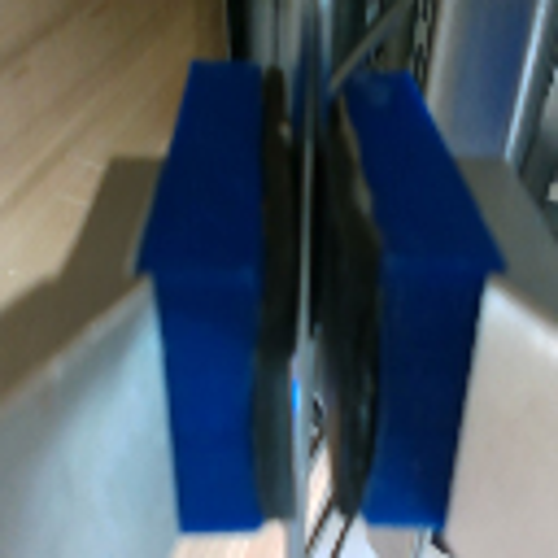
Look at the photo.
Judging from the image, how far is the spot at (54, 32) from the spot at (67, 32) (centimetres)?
0.4cm.
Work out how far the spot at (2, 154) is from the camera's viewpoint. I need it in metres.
0.129m.
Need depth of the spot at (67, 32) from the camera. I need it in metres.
0.137m.
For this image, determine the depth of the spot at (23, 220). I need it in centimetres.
14.0cm.
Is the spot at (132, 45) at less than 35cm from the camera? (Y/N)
Y.
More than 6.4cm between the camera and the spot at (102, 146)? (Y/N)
Y.
